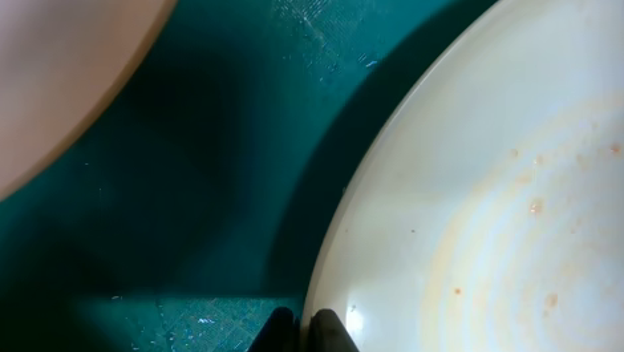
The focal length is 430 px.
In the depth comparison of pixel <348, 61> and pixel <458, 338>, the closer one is pixel <348, 61>.
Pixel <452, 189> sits 11 cm from the camera.
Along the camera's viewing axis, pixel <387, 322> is 11 cm out.
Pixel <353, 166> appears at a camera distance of 10 cm.
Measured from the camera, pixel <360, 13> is 9 cm away.
